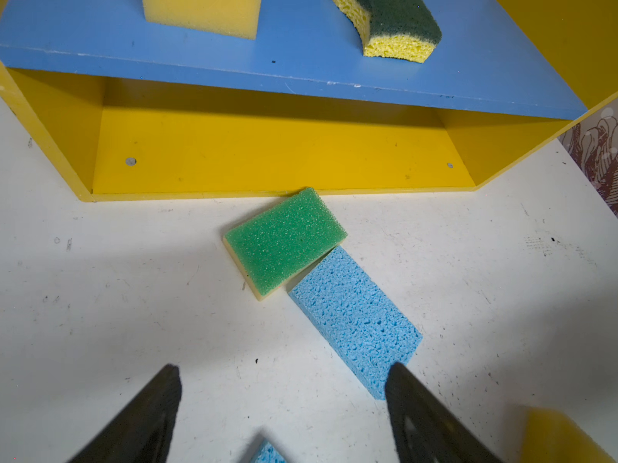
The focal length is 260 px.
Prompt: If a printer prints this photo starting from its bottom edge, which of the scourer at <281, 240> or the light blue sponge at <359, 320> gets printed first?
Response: the light blue sponge

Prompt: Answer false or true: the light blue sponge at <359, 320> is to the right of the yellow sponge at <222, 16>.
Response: true

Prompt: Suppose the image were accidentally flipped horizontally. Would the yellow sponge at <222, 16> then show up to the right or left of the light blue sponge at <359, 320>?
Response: right

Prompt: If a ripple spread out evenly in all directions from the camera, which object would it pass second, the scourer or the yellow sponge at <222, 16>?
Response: the scourer

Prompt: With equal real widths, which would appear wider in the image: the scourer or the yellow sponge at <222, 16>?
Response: the yellow sponge

